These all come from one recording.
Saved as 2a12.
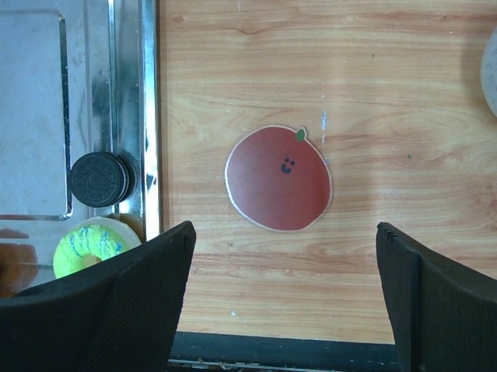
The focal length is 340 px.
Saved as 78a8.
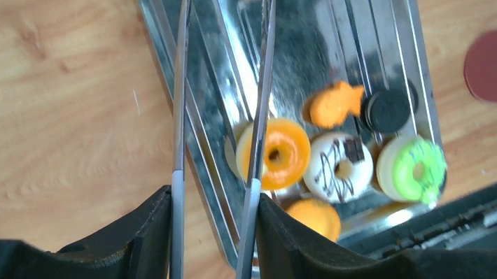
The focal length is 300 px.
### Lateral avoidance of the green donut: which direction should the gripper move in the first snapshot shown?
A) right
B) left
A) right

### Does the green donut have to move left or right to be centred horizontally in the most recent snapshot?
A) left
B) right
A) left

